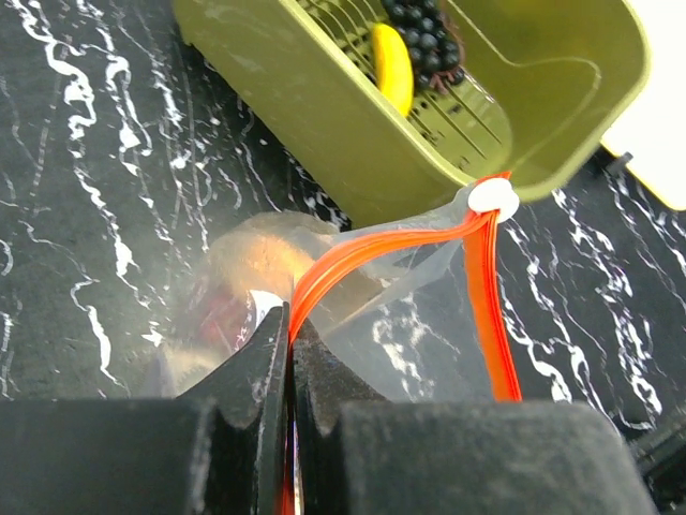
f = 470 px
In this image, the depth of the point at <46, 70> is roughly 38.0 cm.
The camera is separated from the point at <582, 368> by 50.1 cm.
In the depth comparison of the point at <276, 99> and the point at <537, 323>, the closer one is the point at <276, 99>.
